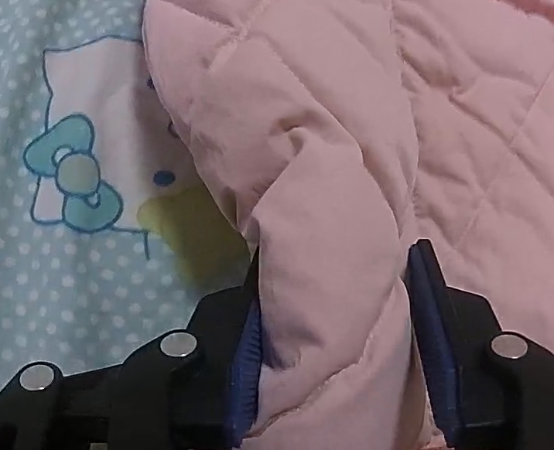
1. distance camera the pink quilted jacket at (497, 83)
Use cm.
15.4 cm
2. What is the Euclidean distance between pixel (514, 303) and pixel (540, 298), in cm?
1.1 cm
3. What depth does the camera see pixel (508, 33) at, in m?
0.162 m
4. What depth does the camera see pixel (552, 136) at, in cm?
15.4 cm
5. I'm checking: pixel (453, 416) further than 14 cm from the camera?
no
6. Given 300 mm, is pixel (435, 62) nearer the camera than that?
yes
